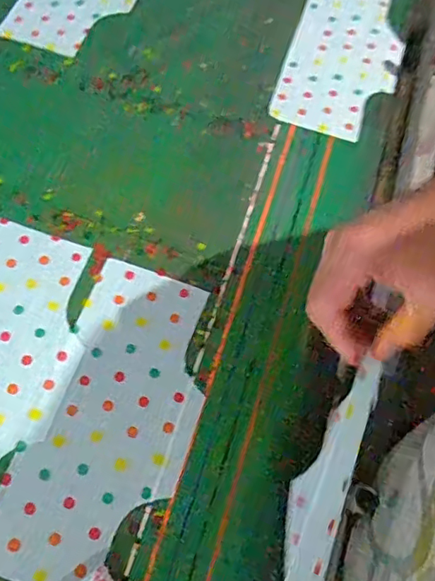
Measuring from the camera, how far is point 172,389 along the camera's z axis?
473 mm

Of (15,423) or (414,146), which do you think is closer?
(15,423)

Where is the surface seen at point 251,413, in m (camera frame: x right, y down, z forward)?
(0.030, 0.109, 0.467)

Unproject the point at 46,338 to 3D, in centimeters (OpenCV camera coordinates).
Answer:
(-16.0, 4.5, 47.8)

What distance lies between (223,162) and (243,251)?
11.5 cm

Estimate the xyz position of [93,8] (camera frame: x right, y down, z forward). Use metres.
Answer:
(-0.164, -0.373, 0.682)

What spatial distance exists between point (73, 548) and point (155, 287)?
0.240 m

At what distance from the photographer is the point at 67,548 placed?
15.92 inches

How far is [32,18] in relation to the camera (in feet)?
2.156

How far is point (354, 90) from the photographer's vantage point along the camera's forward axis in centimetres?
66.1

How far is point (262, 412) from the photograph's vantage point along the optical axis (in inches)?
18.37

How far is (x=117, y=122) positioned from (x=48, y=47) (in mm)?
152

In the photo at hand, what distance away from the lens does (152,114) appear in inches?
23.57

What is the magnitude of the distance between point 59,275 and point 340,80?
424 millimetres

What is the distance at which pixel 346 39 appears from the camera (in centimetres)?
70.1

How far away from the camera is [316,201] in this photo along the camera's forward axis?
22.86 inches

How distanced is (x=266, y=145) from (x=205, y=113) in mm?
80

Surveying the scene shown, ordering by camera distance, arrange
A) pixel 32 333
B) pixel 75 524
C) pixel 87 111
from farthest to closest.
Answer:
pixel 87 111 > pixel 32 333 > pixel 75 524

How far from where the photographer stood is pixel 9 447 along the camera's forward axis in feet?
1.421

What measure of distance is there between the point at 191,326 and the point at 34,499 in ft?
0.668

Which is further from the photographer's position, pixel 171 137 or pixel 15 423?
pixel 171 137

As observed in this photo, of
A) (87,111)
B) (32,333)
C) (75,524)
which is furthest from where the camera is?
(87,111)

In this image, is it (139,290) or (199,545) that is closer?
(199,545)
